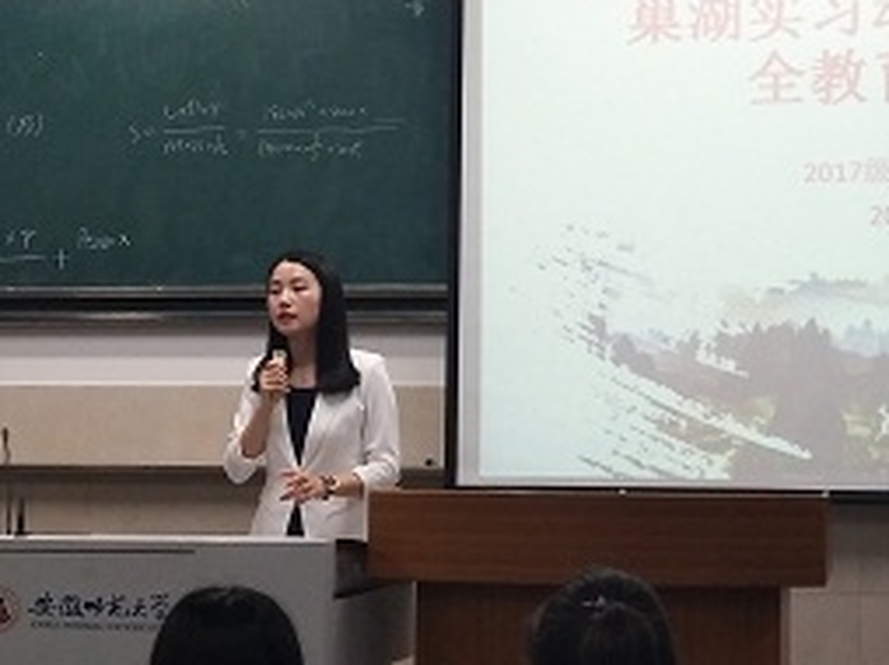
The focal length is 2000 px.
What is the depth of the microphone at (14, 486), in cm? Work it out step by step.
Edge pixels: (9, 428), (17, 537)
True size across the view: about 28.6 cm
Size in the image = sqrt((17 - 9)^2 + (537 - 428)^2) = 109 px
Distance from the camera = focal length * true size / size in the image = 2000 * 28.6 / 109 = 524.8 cm
